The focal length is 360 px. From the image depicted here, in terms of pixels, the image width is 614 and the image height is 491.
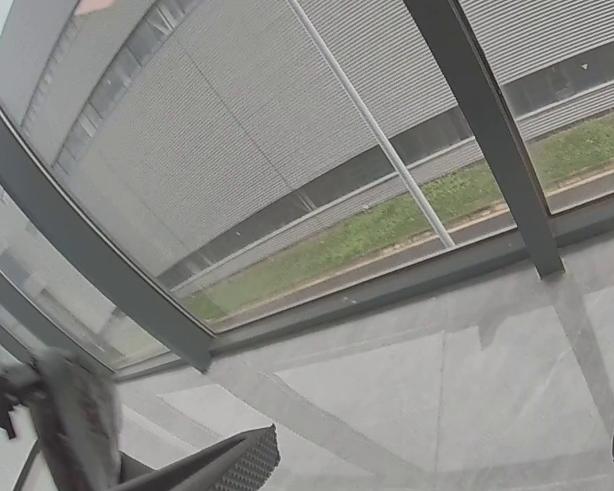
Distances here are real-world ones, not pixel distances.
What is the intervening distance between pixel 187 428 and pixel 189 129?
43.53 inches

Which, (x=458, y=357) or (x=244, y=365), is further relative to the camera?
(x=244, y=365)

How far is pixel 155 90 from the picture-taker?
930 millimetres

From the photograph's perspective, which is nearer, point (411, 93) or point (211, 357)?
point (411, 93)

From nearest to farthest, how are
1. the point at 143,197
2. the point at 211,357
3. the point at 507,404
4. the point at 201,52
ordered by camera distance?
the point at 507,404 → the point at 201,52 → the point at 143,197 → the point at 211,357

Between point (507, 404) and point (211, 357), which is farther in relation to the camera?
point (211, 357)

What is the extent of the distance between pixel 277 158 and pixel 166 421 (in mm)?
1304

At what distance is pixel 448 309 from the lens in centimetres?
88.3

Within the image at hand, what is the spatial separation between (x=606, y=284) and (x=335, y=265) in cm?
77.0

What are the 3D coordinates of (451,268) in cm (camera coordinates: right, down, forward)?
(38.6, 6.3, 91.1)

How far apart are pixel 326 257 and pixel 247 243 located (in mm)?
265

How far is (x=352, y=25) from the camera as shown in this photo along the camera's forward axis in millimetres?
668

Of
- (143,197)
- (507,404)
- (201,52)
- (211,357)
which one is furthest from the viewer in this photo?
(211,357)

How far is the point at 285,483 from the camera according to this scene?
844 mm

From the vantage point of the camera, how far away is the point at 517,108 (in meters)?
0.625

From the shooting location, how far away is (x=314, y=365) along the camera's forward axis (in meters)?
1.111

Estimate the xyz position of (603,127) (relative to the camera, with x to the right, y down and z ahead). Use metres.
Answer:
(0.617, -0.272, 0.570)

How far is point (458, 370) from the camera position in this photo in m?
0.724

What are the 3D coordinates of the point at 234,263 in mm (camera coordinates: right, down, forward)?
(-252, 59, 1276)

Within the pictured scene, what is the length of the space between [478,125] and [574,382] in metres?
0.521

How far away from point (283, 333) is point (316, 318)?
0.589ft

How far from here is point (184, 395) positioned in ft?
5.280

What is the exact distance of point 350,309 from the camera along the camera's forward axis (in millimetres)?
1135
